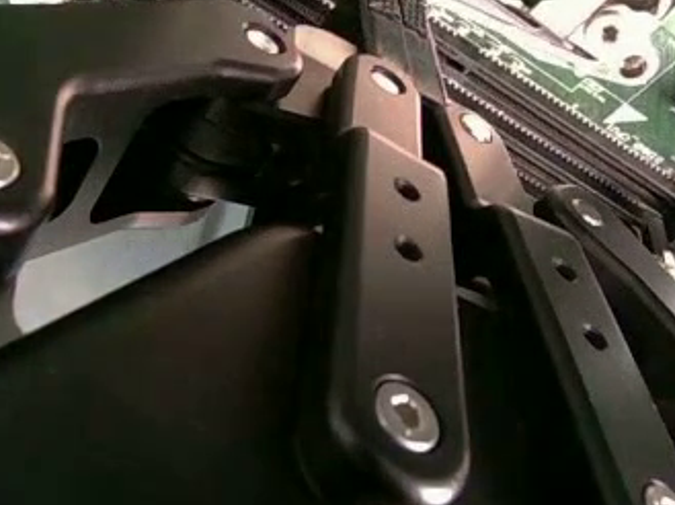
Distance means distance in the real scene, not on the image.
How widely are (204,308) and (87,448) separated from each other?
0.066 ft

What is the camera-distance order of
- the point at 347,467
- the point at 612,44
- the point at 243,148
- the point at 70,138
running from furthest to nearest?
the point at 612,44 → the point at 243,148 → the point at 70,138 → the point at 347,467

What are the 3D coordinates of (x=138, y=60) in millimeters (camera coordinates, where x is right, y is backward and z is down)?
(-24, -98, -24)

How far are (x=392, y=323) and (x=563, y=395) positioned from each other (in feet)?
0.07

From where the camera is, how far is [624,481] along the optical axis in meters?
0.08

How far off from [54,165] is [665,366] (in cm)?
8.3

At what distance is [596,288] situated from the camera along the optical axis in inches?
4.14

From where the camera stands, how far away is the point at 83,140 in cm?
9.8

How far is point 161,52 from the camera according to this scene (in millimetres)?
102

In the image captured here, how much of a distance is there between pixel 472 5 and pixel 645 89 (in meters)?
0.04

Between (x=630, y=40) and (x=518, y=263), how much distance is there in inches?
2.99

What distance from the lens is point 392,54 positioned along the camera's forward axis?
0.14 meters

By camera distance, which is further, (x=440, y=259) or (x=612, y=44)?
(x=612, y=44)

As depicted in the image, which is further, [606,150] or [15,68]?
[606,150]

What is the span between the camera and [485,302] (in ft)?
0.34

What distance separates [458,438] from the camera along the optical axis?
72 millimetres

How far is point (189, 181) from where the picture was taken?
11.6 centimetres

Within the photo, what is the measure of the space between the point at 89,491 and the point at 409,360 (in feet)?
0.10

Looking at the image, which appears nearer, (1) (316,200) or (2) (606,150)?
(1) (316,200)

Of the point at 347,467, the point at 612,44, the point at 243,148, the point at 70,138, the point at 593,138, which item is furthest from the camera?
the point at 593,138

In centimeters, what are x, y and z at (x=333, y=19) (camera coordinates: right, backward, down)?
(-0.1, -15.0, -4.4)

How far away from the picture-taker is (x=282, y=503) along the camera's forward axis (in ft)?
0.22

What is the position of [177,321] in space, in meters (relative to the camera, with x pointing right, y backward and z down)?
(-0.015, -0.076, 0.006)
